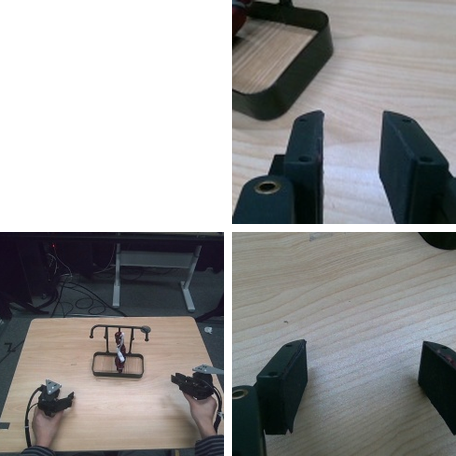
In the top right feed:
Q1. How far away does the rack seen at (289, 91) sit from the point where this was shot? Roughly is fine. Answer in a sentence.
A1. That's 225 mm.

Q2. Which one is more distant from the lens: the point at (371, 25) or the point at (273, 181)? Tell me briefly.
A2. The point at (371, 25), by depth.

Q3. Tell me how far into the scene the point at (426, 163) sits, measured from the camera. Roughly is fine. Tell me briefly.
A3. 76 mm from the camera.

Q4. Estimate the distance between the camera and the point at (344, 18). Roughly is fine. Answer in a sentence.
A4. The point at (344, 18) sits about 296 mm away.

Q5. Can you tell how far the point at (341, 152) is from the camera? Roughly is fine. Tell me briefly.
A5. Depth: 202 mm.

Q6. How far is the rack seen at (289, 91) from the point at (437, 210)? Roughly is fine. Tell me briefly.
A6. Around 165 mm, point to point.

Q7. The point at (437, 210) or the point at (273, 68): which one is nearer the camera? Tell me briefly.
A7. The point at (437, 210).

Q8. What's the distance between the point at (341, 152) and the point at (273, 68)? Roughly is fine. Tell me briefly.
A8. Around 96 mm.

